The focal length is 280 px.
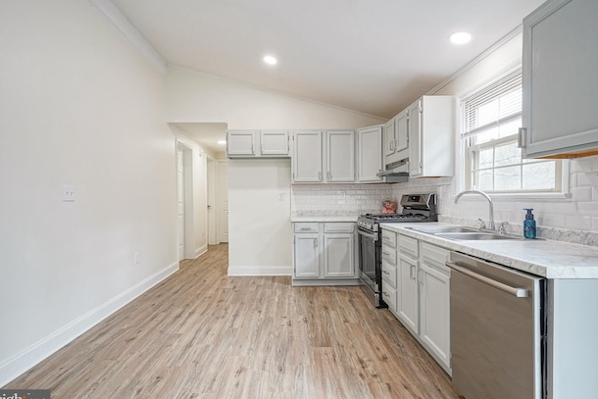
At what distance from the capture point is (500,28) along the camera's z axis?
2.00m

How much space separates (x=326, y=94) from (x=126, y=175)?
106 inches

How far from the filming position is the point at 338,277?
142 inches

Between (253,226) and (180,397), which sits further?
(253,226)

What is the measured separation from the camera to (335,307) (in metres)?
2.93

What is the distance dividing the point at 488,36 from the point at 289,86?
2365 mm

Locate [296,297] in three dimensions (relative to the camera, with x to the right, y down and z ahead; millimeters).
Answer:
(-29, 1154, 3253)

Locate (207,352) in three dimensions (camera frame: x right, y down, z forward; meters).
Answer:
(-0.69, 1.15, 2.07)

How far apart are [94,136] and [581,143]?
342 centimetres

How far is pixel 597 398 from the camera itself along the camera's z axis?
1.05 m

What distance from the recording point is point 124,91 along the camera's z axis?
121 inches

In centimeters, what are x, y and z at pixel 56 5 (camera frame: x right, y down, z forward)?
(-190, -152, 217)

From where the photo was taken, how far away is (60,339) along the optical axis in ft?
6.97

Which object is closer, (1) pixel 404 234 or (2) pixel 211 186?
(1) pixel 404 234

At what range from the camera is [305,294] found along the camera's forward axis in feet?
11.0

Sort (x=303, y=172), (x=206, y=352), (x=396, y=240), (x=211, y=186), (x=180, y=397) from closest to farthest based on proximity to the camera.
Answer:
(x=180, y=397), (x=206, y=352), (x=396, y=240), (x=303, y=172), (x=211, y=186)

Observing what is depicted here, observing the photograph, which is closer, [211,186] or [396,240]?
[396,240]

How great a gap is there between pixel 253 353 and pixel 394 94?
3.15 m

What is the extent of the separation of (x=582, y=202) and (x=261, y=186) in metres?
3.43

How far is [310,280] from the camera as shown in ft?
12.0

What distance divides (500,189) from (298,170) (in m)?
2.36

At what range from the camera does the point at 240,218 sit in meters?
4.20

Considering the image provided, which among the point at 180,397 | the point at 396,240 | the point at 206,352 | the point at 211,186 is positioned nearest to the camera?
the point at 180,397
